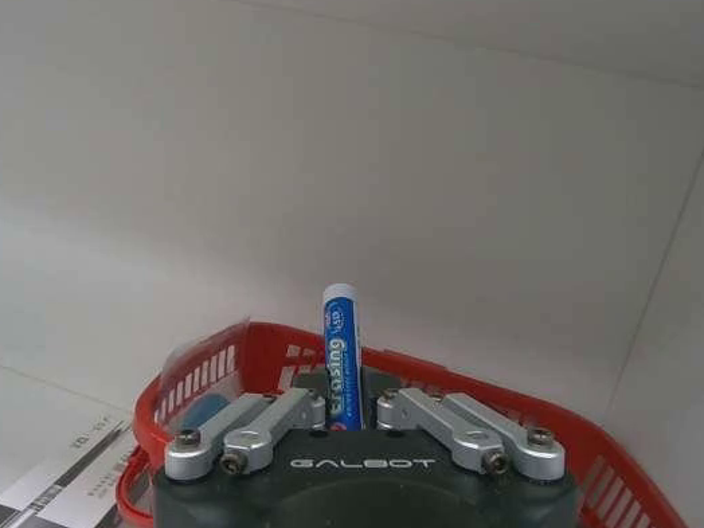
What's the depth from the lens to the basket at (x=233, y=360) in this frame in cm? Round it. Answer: 33 cm.
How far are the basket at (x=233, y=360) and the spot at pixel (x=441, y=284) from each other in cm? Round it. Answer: 15 cm.
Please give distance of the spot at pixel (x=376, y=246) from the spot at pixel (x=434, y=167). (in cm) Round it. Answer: 6 cm.
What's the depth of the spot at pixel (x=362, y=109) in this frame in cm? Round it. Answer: 35 cm.
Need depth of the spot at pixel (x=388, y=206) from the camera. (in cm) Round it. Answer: 36 cm.
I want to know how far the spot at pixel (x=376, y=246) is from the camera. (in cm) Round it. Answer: 36 cm.
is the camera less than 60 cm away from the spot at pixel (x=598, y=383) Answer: Yes.
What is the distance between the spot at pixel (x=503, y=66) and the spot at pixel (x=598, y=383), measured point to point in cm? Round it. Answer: 21 cm.
